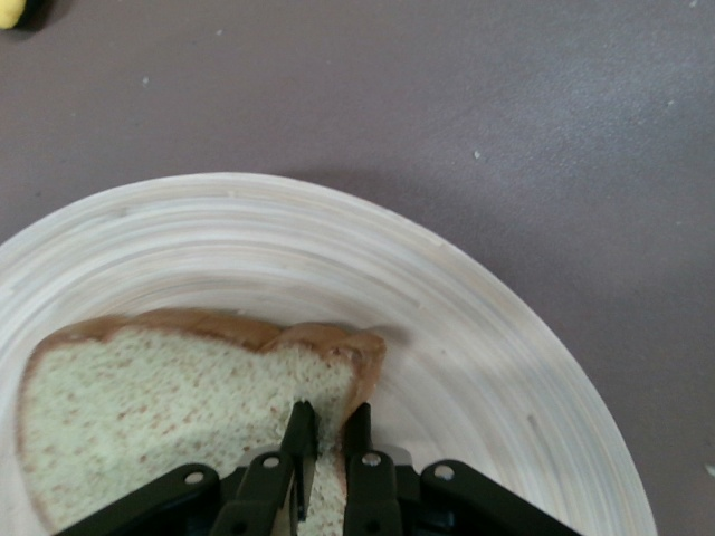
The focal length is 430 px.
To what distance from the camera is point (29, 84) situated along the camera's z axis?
0.197 meters

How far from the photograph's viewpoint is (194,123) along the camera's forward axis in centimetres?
18.5

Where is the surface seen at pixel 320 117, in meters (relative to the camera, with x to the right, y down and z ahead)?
(-0.016, -0.062, 0.176)

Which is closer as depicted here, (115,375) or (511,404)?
(511,404)

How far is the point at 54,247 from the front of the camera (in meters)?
0.160

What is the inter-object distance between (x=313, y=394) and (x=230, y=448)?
42 mm

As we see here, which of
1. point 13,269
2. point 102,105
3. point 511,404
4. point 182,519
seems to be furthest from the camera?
point 102,105

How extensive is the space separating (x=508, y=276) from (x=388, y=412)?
70 mm

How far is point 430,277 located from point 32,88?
0.201 meters

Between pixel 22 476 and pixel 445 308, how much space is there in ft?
0.641

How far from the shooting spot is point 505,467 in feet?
0.485

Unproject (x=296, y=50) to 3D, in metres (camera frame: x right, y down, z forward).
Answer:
(-0.026, -0.089, 0.175)

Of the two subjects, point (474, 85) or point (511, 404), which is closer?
point (511, 404)

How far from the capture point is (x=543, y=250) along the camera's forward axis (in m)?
0.166

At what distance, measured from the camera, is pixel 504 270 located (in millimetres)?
168

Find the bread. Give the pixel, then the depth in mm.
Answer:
[168, 408], 162 mm

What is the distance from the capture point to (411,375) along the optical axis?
15.7 centimetres

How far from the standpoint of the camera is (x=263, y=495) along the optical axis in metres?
0.099
